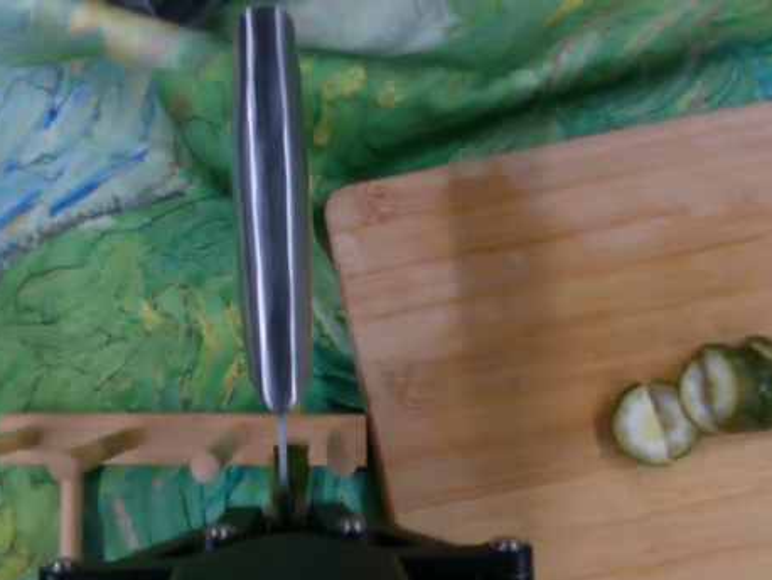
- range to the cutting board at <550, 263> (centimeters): 32.1
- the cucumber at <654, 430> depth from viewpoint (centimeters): 30.9
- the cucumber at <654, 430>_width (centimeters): 2.9
